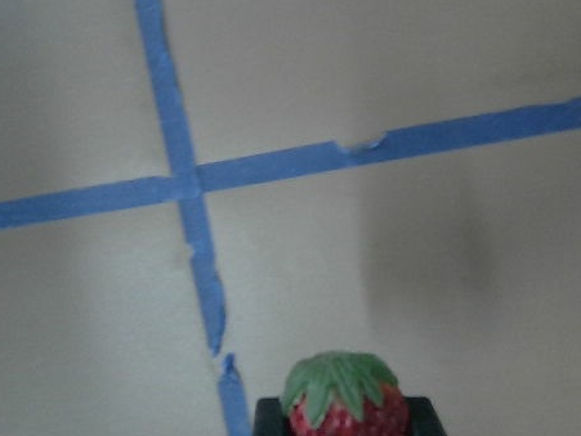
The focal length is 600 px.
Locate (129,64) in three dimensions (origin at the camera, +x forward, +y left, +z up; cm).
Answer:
(20.9, 5.6, 5.3)

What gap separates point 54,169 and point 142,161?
0.034m

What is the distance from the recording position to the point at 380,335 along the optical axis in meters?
0.209

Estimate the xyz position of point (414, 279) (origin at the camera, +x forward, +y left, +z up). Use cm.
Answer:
(20.4, -4.2, -2.1)

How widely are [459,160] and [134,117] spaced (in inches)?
4.43

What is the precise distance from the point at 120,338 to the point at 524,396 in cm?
14.6

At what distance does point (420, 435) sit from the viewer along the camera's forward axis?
136 millimetres

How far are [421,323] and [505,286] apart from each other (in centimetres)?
3.1

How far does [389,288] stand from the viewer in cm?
20.6

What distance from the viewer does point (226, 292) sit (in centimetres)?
21.5

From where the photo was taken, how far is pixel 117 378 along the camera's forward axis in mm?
226

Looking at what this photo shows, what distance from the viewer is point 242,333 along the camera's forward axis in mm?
216

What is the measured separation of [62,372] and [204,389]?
0.184ft

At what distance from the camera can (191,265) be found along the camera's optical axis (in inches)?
8.49

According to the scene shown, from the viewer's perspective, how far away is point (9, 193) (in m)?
0.222

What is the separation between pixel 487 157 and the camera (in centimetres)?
19.5

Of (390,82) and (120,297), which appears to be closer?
(390,82)

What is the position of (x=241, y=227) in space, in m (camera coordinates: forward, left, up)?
(0.211, 0.017, -0.003)

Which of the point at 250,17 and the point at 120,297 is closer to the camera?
the point at 250,17

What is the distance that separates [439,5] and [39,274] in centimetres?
17.1

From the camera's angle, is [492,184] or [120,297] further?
[120,297]
